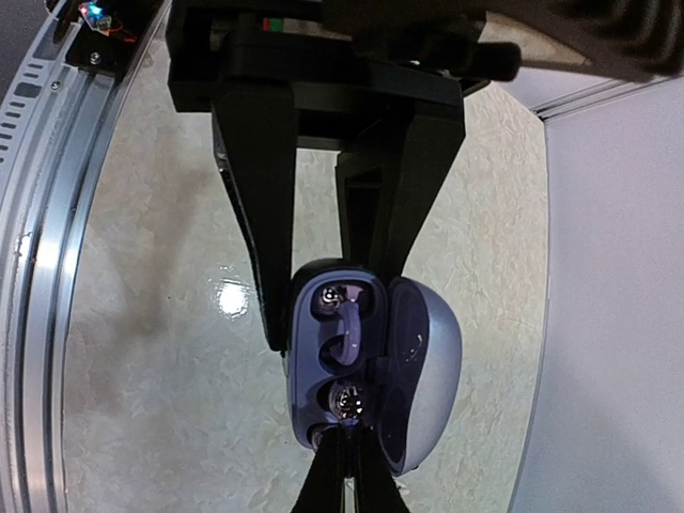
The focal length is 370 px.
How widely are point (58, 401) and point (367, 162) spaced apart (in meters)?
0.326

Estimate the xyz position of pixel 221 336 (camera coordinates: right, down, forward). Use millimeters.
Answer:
(-113, 76, 322)

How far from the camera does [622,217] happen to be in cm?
52.4

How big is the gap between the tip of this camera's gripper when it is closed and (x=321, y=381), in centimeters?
2.0

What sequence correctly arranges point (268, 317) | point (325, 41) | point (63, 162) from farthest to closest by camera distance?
point (63, 162) > point (268, 317) > point (325, 41)

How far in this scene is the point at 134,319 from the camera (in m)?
0.282

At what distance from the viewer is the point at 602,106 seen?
22.65 inches

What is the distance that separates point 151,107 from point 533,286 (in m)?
0.630

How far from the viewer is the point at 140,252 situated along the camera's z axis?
290 millimetres

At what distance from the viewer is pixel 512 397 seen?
541mm

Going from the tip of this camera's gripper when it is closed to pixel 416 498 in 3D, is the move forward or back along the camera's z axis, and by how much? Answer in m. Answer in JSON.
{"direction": "back", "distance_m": 0.035}

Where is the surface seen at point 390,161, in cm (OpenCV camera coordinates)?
(1.4, -2.8, 10.5)

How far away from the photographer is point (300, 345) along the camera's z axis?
97mm

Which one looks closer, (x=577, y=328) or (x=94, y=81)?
(x=94, y=81)

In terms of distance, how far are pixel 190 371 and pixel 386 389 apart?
0.264m

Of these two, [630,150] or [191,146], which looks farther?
[630,150]

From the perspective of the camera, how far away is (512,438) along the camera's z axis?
54.0cm

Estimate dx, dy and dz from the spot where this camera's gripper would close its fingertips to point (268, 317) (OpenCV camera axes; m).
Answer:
(-0.023, -0.034, 0.012)

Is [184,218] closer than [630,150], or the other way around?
[184,218]

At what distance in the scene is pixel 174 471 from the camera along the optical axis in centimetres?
28.2

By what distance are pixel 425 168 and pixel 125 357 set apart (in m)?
0.300

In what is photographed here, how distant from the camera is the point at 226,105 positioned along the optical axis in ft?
0.263

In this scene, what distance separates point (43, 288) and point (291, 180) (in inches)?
11.46

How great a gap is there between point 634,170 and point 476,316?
42.1 centimetres

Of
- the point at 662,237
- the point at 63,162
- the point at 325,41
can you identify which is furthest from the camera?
the point at 662,237

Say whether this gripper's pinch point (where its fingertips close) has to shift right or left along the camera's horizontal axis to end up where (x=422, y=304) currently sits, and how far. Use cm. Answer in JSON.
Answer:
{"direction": "right", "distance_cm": 1.8}

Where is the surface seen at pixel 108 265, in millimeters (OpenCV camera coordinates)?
(-205, 9, 273)
